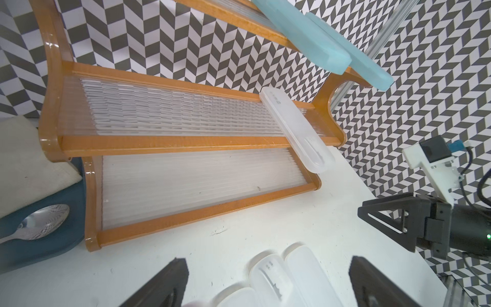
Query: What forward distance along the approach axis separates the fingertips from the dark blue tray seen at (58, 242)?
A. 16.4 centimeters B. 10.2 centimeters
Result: B
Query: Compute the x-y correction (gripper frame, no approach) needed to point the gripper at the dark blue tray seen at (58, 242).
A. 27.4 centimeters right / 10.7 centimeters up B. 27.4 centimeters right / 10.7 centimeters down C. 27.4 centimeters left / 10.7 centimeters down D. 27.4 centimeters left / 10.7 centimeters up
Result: C
